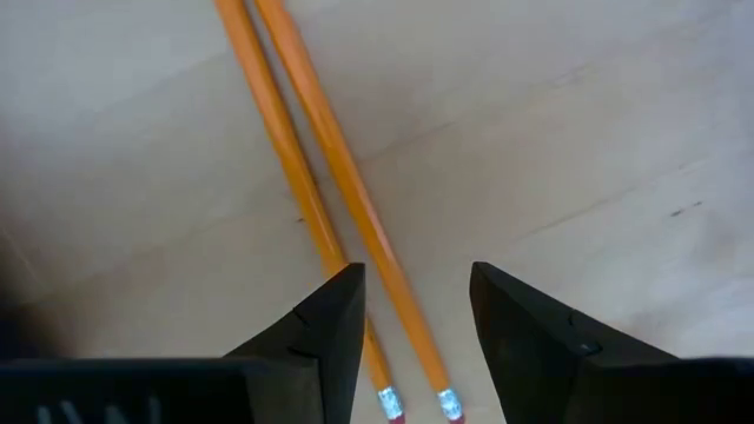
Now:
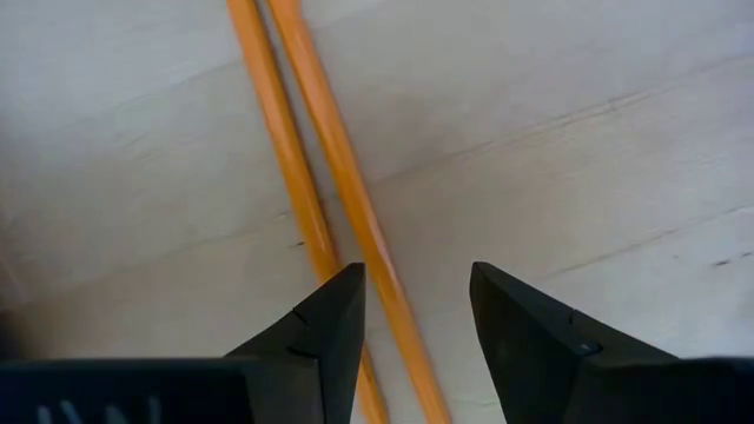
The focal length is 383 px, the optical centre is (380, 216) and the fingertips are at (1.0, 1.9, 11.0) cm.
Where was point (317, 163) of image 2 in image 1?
[309, 145]
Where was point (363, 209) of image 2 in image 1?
[355, 186]
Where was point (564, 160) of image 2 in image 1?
[536, 129]
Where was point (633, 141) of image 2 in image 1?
[595, 108]
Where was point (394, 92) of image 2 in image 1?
[374, 73]
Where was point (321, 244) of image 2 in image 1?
[320, 225]
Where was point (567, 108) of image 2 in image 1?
[533, 81]
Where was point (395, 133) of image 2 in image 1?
[379, 112]
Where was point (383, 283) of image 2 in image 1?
[379, 255]
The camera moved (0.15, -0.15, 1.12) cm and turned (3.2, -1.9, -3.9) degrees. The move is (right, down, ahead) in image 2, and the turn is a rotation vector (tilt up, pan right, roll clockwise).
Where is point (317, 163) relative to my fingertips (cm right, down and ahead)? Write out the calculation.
Match in image 1: (309, 145)
Lens distortion: small, but there's too little parallax to triangulate reliably
Depth by eye ~ 11.6 cm
Right of the camera = (x - centre x) * depth / focal length = (317 - 380) * 11.6 / 383 = -1.9 cm
Down from the camera = (y - centre y) * depth / focal length = (163 - 216) * 11.6 / 383 = -1.6 cm
From the fingertips = (right, down, depth) - fingertips = (-1.9, -1.6, 11.6) - (1.0, 1.9, 11.0) = (-2.9, -3.5, 0.6) cm
Between the fingers? no
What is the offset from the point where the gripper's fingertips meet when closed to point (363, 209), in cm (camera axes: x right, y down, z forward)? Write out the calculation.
Match in image 1: (355, 186)
Lens distortion: small
Without the rotation = (355, 186) rotated by (-3.2, 1.9, 3.9) degrees = (369, 206)
Parallax in x = 369 - 363 = 6 px, too small to triangulate
Depth by eye ~ 11.7 cm
Right of the camera = (x - centre x) * depth / focal length = (363 - 380) * 11.7 / 383 = -0.5 cm
Down from the camera = (y - centre y) * depth / focal length = (209 - 216) * 11.7 / 383 = -0.2 cm
From the fingertips = (right, down, depth) - fingertips = (-0.5, -0.2, 11.7) - (1.0, 1.9, 11.0) = (-1.5, -2.1, 0.7) cm
Between the fingers? maybe
